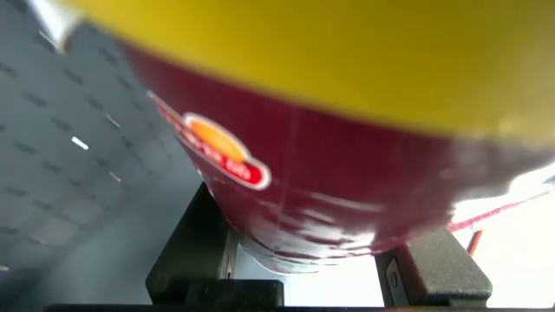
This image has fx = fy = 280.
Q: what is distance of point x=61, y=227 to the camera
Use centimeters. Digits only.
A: 23.9
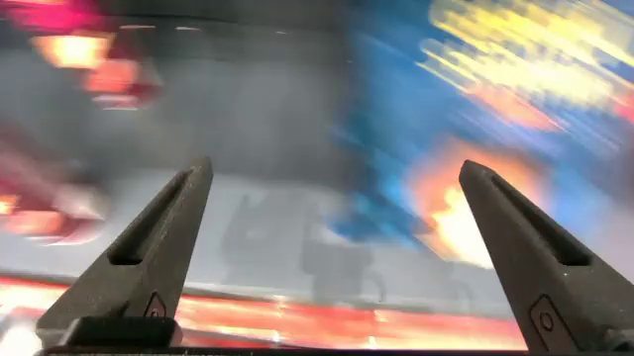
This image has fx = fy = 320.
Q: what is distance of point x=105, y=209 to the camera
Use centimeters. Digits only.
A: 34.7
